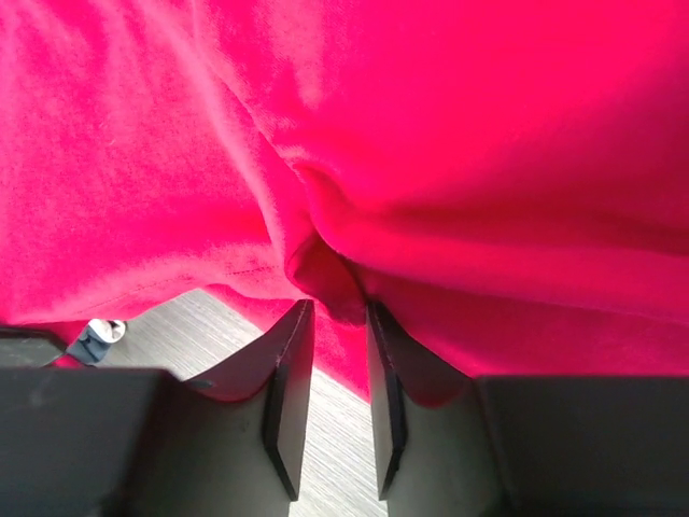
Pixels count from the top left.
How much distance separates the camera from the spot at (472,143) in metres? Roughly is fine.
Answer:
0.10 m
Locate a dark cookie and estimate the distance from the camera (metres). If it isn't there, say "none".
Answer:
none
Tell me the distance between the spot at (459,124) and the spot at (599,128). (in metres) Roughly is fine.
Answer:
0.03 m
